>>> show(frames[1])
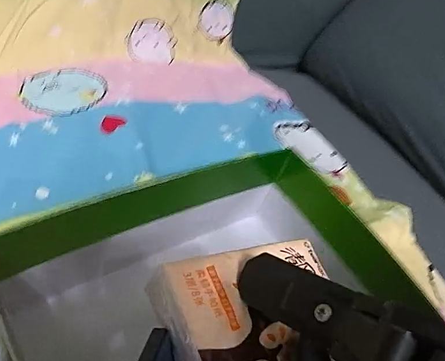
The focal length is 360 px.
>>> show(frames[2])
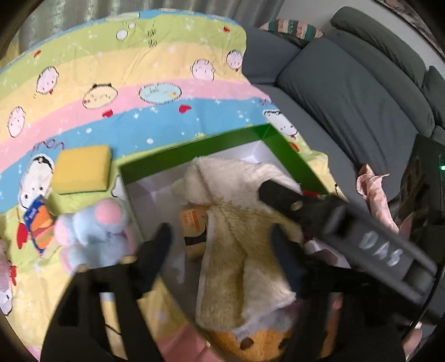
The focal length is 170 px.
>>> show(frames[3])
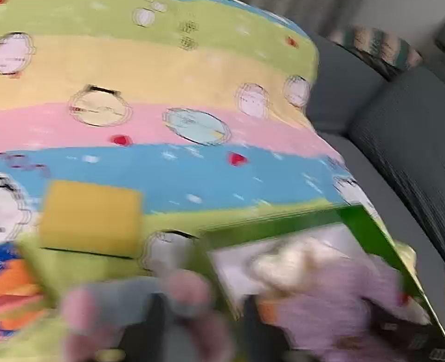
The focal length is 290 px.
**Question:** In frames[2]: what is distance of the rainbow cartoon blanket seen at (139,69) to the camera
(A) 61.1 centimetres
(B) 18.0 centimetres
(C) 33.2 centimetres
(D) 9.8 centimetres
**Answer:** (C)

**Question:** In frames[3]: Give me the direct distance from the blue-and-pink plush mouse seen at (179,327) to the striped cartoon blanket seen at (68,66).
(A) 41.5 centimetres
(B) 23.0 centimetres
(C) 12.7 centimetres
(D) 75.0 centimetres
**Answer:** (A)

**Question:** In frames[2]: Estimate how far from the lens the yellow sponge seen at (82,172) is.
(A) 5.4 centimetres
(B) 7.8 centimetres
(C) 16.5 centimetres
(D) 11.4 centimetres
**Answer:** (C)

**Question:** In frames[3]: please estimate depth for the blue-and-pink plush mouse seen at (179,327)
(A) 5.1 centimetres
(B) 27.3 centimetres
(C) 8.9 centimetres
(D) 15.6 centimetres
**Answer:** (D)

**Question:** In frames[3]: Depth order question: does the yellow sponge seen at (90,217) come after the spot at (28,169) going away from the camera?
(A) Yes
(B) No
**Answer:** (B)

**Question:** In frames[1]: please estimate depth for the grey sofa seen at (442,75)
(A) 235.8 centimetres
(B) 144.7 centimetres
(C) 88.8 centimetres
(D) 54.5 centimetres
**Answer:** (D)

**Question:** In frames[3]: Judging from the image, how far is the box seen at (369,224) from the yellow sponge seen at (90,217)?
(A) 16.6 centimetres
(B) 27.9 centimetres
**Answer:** (B)

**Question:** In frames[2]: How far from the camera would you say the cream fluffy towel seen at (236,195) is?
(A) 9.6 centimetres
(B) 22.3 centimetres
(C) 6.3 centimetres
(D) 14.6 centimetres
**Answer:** (D)

